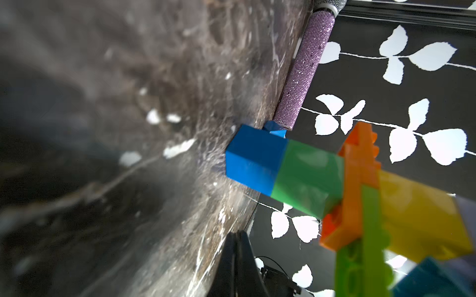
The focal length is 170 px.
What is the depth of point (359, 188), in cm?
9.7
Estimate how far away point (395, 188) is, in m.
0.100
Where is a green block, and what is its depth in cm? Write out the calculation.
Pixel: (310, 180)
Endpoints: (301, 211), (321, 150)
Apparent span = √((321 − 301)² + (211 − 150)²) = 64 px
Actual span ≈ 4.2 cm
Depth = focal length × actual span ÷ apparent span = 170 × 4.2 ÷ 64 = 11.2 cm
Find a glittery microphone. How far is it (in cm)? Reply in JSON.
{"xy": [300, 75], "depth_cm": 27.5}
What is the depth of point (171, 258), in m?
0.095
